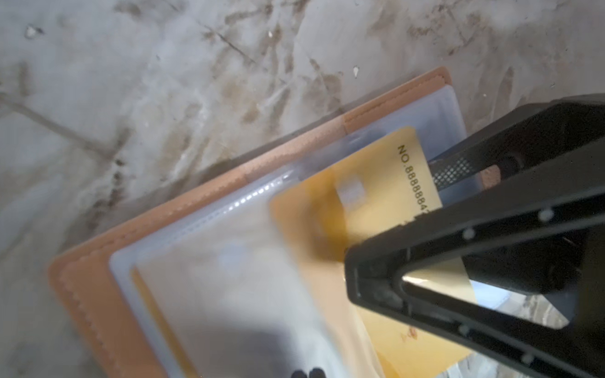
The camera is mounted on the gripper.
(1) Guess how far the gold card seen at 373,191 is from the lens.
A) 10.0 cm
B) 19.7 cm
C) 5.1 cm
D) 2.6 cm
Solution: A
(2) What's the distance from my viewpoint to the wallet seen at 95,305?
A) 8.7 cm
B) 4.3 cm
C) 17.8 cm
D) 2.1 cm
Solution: A
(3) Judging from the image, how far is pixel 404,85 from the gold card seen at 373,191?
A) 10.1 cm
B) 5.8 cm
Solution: B
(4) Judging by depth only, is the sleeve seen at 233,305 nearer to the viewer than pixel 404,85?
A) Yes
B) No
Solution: A
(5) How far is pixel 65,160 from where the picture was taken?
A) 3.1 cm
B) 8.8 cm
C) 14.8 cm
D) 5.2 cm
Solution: B
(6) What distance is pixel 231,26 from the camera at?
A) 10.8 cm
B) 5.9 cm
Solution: A
